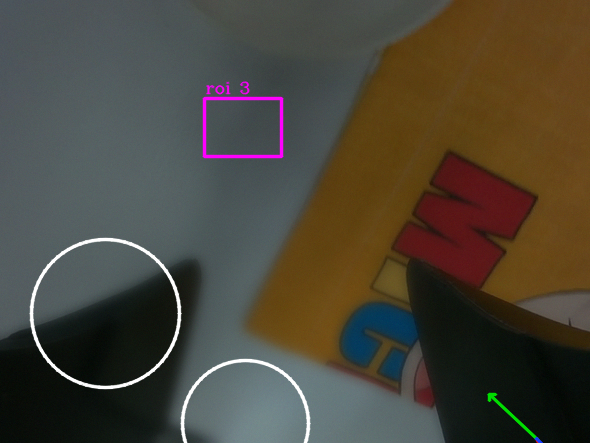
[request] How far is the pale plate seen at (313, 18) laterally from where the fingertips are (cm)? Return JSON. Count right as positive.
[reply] {"right_cm": 0.6}
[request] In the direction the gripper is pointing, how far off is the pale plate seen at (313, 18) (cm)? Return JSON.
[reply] {"result_cm": 14.1}
